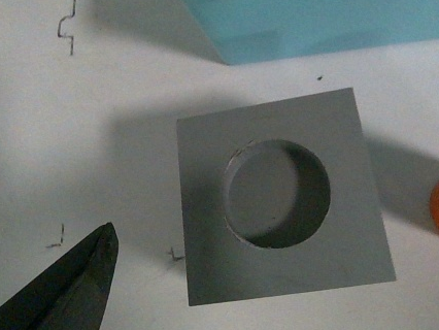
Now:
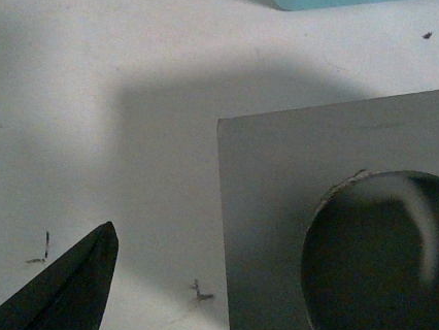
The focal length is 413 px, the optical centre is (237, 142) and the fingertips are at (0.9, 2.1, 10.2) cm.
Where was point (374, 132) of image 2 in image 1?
[258, 121]
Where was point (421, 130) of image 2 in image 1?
[282, 118]
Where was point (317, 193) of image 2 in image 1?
[230, 153]
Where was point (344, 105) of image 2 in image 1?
[243, 108]
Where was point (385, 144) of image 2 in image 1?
[264, 127]
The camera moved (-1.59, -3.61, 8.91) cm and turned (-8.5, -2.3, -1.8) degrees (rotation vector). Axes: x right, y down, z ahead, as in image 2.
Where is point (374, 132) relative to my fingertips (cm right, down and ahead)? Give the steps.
Match in image 1: (258, 121)
Lens distortion: small
Without the rotation = (258, 121) rotated by (8.5, 2.3, 1.8) degrees = (277, 59)
Disparity in x = 277 − 374 = -97 px
Pixels from centre = 277 − 237 = 40 px
Depth = (focal length × move right − pixels from centre × move ahead) ÷ disparity = (413 × (-1.59) − 40 × 8.91) ÷ (-97) = (-656.67 − 356.4) ÷ (-97) = -1013.07 ÷ (-97) = 10.4 cm
Right of the camera = (x − centre x) × depth ÷ focal length = (374 − 237) × 10.4 ÷ 413 = 3.4 cm
Down from the camera = (y − centre y) × depth ÷ focal length = (132 − 142) × 10.4 ÷ 413 = -0.3 cm
Offset = (right, down, depth) − fingertips = (3.4, -0.3, 10.4) − (0.9, 2.1, 10.2) = (2.5, -2.4, 0.2) cm
Between the fingers? no
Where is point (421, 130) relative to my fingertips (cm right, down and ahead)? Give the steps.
Match in image 1: (282, 118)
Lens distortion: small
Without the rotation = (282, 118) rotated by (8.5, 2.3, 1.8) degrees = (302, 57)
Disparity in x = 302 − 421 = -119 px
Pixels from centre = 302 − 237 = 65 px
Depth = (focal length × move right − pixels from centre × move ahead) ÷ disparity = (413 × (-1.59) − 65 × 8.91) ÷ (-119) = (-656.67 − 579.15) ÷ (-119) = -1235.82 ÷ (-119) = 10.4 cm
Right of the camera = (x − centre x) × depth ÷ focal length = (421 − 237) × 10.4 ÷ 413 = 4.6 cm
Down from the camera = (y − centre y) × depth ÷ focal length = (130 − 142) × 10.4 ÷ 413 = -0.3 cm
Offset = (right, down, depth) − fingertips = (4.6, -0.3, 10.4) − (0.9, 2.1, 10.2) = (3.7, -2.4, 0.2) cm
Between the fingers? no
